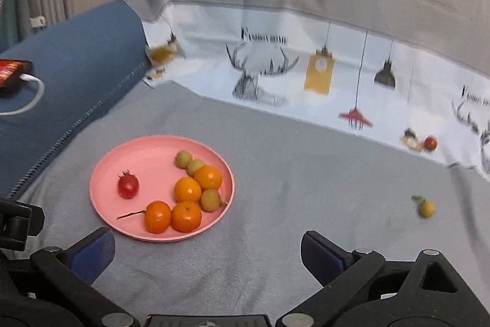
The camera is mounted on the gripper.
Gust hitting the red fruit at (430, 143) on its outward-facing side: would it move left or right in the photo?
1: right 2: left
2

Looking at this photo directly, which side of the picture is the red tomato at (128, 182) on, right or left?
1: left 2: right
1

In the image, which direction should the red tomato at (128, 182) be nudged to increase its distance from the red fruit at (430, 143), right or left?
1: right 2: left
2

